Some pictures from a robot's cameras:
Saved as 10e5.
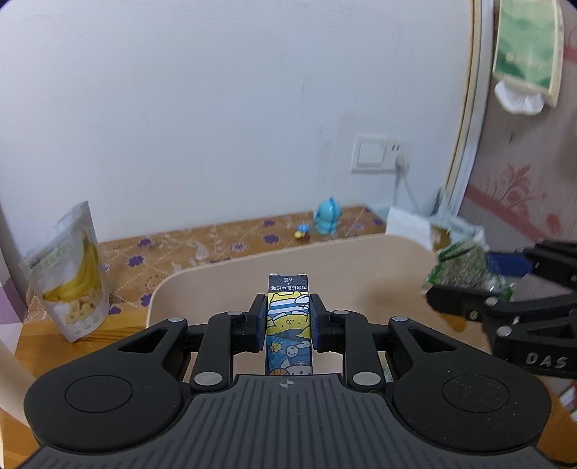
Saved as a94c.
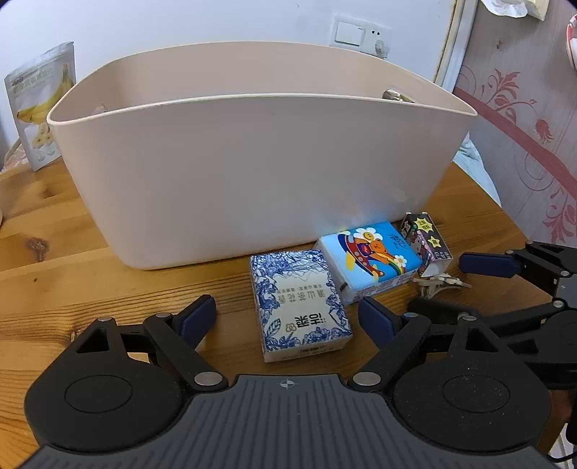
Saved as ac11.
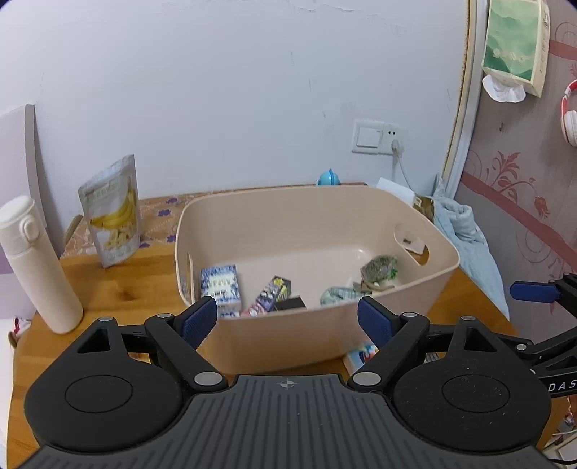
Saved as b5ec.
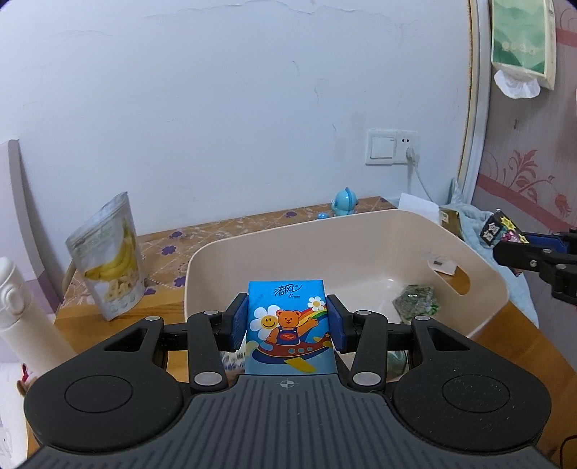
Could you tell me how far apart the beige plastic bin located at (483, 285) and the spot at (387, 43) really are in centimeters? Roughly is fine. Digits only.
56
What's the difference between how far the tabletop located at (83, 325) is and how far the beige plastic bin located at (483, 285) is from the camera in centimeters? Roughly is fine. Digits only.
7
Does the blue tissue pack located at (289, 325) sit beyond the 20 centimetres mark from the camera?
No
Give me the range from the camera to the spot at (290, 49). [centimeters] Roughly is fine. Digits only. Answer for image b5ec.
44
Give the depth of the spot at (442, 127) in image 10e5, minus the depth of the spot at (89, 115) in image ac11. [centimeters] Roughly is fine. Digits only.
20
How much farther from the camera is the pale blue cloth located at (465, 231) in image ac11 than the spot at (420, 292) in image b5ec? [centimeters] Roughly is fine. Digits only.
30
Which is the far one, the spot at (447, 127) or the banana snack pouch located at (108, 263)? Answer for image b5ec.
spot at (447, 127)
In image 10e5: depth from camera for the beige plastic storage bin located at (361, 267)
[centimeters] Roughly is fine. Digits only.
32
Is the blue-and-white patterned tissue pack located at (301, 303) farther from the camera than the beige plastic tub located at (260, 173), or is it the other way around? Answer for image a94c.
blue-and-white patterned tissue pack
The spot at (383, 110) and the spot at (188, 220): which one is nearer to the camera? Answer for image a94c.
spot at (383, 110)
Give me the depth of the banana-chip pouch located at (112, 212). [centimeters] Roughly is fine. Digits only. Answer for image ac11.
35
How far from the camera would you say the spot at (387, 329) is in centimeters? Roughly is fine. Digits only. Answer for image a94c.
10
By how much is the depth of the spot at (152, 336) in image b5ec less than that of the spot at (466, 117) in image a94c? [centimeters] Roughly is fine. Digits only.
6
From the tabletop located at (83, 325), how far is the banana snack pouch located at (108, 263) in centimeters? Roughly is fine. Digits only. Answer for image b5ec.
12
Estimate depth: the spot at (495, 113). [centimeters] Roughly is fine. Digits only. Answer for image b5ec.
56
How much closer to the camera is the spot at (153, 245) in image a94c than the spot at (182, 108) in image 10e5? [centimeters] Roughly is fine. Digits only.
25
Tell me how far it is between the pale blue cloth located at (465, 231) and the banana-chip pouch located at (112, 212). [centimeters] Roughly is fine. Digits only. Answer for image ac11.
79
